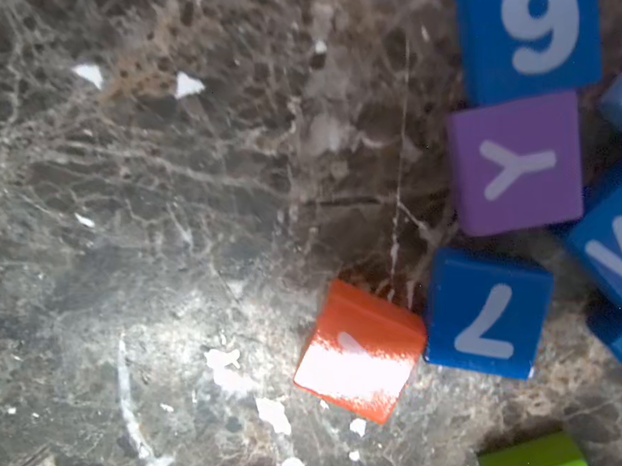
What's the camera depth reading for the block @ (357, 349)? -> It's 13.4 cm away.
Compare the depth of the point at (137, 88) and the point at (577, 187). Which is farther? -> The point at (137, 88), by depth.
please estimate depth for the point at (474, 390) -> The point at (474, 390) sits about 14.9 cm away.
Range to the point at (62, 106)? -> Somewhere near 14.5 cm.
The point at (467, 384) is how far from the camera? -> Roughly 14.9 cm.
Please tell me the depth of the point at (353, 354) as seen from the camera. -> 13.4 cm, roughly.
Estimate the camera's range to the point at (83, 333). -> About 16.0 cm.
